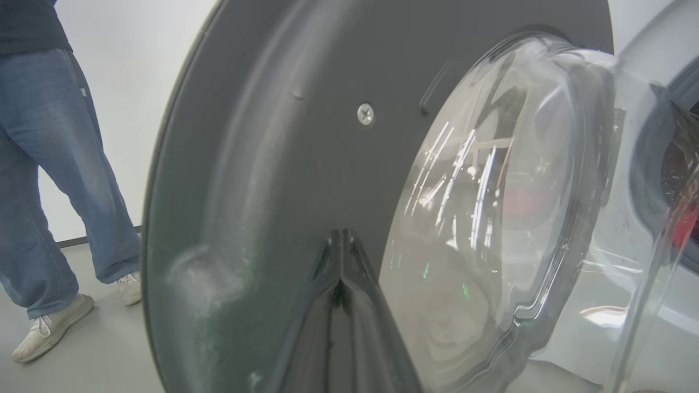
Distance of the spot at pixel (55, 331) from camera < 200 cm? yes
